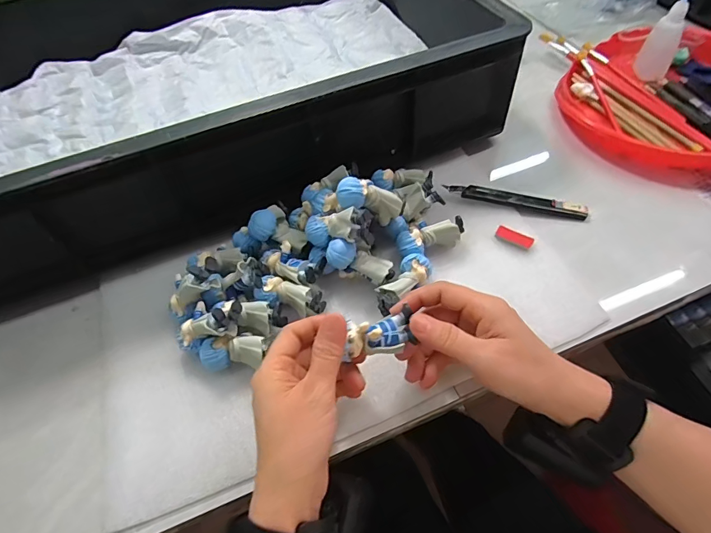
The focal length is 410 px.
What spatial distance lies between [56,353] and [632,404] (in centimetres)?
44.8

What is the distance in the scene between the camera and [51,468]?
0.308 m

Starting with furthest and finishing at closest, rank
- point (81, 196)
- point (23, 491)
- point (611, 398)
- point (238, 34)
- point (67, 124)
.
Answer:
1. point (238, 34)
2. point (67, 124)
3. point (81, 196)
4. point (23, 491)
5. point (611, 398)

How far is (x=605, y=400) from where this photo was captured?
0.848ft

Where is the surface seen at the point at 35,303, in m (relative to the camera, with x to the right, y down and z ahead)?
(-0.301, 0.035, 0.387)

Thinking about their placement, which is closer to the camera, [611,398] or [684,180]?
[611,398]

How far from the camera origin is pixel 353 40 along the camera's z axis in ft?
1.856

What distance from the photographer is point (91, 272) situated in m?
0.391

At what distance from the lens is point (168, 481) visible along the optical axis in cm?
29.5

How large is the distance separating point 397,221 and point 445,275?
0.067 meters

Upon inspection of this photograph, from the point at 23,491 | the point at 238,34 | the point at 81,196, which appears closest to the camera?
the point at 23,491

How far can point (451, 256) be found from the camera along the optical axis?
394mm

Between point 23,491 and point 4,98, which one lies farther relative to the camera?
point 4,98

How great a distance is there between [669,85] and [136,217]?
61.6 cm

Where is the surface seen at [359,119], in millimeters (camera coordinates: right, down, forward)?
(4, -157, 439)

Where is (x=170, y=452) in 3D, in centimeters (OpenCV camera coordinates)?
(-13.8, 13.9, 30.7)

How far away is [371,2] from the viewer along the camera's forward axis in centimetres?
59.4

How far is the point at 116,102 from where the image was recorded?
51.9cm

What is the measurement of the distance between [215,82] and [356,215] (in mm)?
317

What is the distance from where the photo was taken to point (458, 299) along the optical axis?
0.290m

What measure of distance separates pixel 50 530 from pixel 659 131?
671 millimetres

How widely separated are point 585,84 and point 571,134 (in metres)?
0.076

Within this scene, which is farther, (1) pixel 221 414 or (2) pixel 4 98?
(2) pixel 4 98
